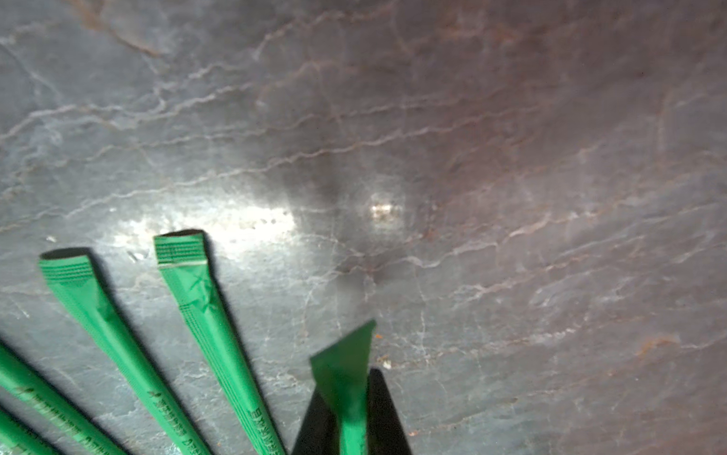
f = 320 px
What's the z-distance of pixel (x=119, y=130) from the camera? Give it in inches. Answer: about 2.9 inches
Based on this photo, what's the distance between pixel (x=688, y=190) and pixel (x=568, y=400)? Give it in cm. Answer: about 12.3 centimetres
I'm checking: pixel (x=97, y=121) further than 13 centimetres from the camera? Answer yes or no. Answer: no
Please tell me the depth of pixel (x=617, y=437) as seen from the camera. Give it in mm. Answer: about 218 millimetres
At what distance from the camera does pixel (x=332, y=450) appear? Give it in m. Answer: about 0.072 metres
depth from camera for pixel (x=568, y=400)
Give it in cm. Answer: about 18.1 centimetres
